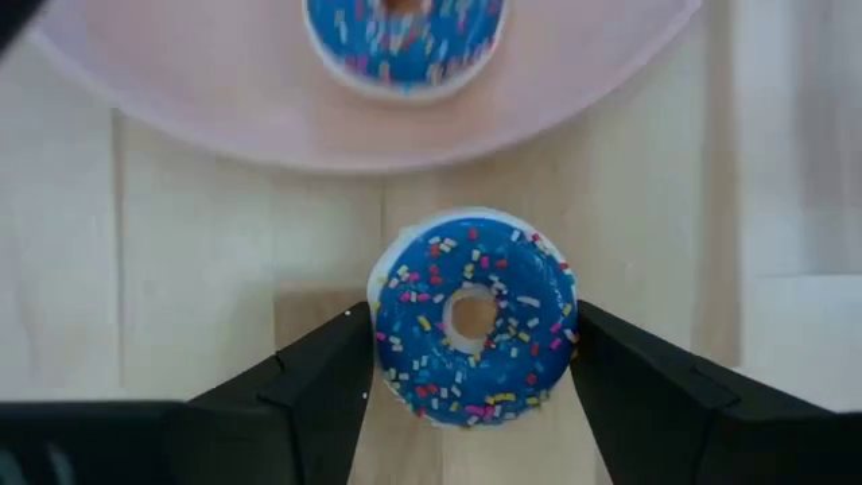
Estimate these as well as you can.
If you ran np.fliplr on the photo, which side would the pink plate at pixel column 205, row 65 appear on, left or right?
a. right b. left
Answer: a
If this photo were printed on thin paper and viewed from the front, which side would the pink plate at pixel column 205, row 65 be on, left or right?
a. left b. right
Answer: a
